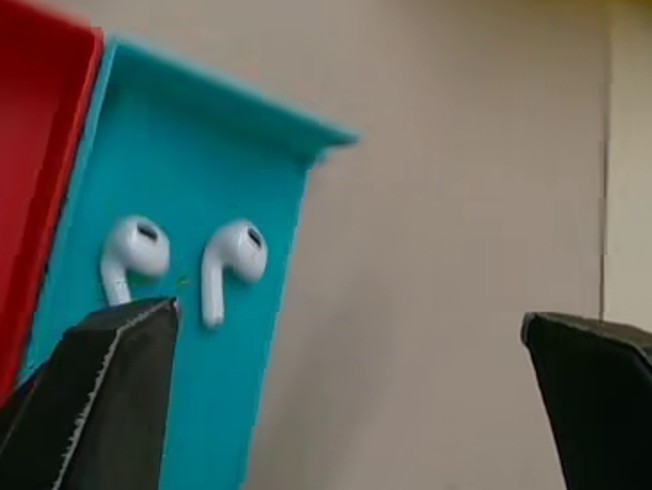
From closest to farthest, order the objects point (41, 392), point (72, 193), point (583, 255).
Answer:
point (41, 392) < point (72, 193) < point (583, 255)

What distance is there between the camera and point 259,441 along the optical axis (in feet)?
0.66

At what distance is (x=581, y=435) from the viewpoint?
0.09m

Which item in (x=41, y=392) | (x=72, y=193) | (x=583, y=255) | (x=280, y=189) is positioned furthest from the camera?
(x=583, y=255)

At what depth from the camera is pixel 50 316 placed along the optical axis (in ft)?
0.55

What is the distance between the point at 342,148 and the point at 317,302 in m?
0.05

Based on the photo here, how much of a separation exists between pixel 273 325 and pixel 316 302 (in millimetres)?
17

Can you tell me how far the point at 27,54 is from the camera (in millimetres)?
169

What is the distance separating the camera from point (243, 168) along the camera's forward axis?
0.20 meters

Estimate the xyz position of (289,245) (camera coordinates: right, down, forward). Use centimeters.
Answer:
(-1.1, 0.0, 21.0)

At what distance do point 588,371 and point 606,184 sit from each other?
23.1 cm

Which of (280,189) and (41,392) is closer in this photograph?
(41,392)

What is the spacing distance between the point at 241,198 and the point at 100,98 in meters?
0.05

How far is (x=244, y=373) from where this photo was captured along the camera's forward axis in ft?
0.65

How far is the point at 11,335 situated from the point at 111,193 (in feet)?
0.14

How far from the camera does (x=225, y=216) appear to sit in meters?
0.20

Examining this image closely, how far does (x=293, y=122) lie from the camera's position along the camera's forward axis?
0.19 m

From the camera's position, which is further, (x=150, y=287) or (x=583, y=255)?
(x=583, y=255)

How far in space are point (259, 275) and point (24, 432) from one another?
0.449ft

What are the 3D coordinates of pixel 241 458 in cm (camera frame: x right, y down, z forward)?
(-2.4, 6.1, 19.6)

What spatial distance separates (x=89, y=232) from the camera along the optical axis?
175mm

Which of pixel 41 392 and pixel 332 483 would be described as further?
pixel 332 483

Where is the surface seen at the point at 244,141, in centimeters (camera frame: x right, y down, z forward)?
(-2.3, -2.9, 20.1)
